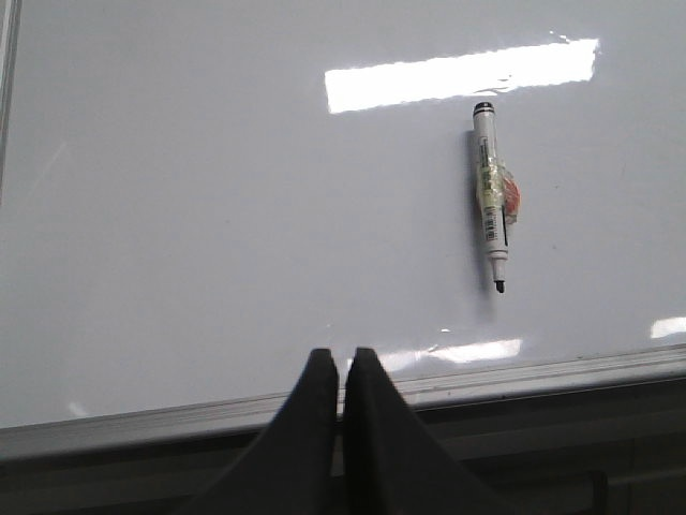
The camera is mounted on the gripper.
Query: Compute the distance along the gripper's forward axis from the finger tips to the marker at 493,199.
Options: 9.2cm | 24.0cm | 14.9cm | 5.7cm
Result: 24.0cm
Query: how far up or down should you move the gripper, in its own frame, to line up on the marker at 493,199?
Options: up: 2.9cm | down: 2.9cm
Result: down: 2.9cm
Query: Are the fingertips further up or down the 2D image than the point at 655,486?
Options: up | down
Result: up
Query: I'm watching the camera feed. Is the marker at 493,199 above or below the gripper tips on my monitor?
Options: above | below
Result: above
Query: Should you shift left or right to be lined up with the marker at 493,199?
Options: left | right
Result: right
